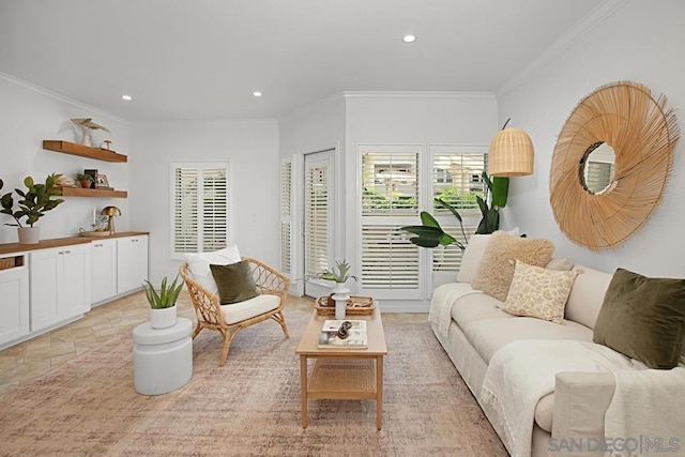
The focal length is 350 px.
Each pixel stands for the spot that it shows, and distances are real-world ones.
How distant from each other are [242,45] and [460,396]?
3.41 m

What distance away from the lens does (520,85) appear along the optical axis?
3979 millimetres

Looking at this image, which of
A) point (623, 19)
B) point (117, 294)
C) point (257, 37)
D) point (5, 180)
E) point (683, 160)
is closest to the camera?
point (683, 160)

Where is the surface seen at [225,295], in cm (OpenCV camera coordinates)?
(-110, 63, 332)

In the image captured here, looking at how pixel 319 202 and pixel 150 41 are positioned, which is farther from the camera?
pixel 319 202

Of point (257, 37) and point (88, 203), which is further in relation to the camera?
point (88, 203)

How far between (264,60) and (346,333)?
278 cm

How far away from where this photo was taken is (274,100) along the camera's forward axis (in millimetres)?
4781

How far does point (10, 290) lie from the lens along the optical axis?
3336mm

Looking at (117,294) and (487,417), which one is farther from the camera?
(117,294)

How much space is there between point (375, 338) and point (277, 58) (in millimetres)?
2802

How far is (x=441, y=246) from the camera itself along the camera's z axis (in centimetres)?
460

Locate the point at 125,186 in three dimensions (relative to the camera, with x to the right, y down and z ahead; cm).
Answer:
(-360, -69, 588)

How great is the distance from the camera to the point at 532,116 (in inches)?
148

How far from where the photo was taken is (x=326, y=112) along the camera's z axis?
4.84 metres

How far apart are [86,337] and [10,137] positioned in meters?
2.46

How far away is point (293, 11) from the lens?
105 inches

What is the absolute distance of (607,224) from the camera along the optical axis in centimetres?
262

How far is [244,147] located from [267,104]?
1.07m

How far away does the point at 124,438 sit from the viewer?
6.66 ft

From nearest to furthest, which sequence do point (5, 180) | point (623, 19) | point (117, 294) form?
point (623, 19), point (5, 180), point (117, 294)

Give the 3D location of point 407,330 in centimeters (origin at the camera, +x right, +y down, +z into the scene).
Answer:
(72, 112, 390)

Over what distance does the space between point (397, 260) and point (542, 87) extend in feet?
8.14
